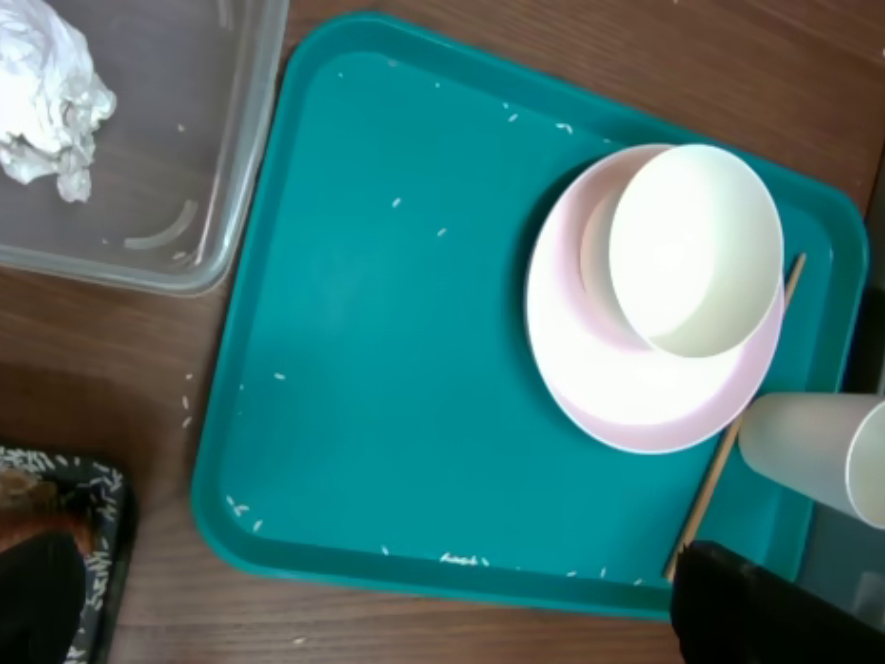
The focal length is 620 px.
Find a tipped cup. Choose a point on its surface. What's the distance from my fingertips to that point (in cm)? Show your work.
Where the fingertips would meet: at (374, 563), depth ≈ 9.5 cm
Tipped cup: at (845, 457), depth ≈ 33.5 cm
Forward = object depth - fingertip depth = 33.5 - 9.5 = 24.0 cm
Right of the fingertips ≈ 25.6 cm
Down from the fingertips ≈ 2.8 cm
Total distance = √(forward² + right² + down²) = √(24.0² + 25.6² + 2.8²) = 35.2 cm
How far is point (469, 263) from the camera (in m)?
0.357
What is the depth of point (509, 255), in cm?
36.4
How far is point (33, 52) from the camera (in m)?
0.257
